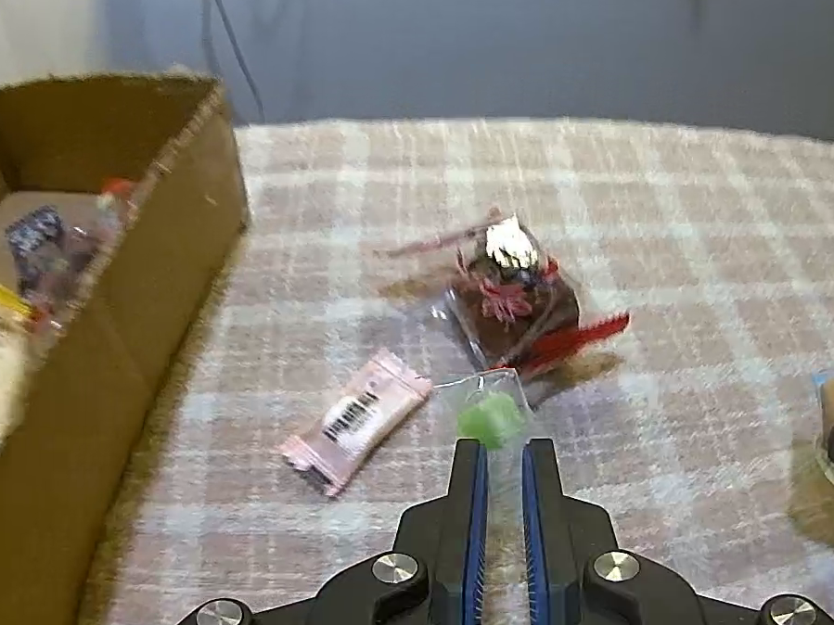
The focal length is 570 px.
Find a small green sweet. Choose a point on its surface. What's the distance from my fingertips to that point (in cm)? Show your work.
Where the fingertips would meet: at (502, 459), depth ≈ 13.1 cm
Small green sweet: at (492, 419), depth ≈ 12.5 cm
Ahead = object depth - fingertip depth = 12.5 - 13.1 = -0.6 cm
Right of the fingertips ≈ -0.2 cm
Down from the fingertips ≈ -1.1 cm
Total distance = √(ahead² + right² + down²) = √((-0.6)² + (-0.2)² + (-1.1)²) = 1.3 cm
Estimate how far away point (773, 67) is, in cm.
73.7
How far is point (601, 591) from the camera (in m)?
0.08
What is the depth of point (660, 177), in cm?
27.4
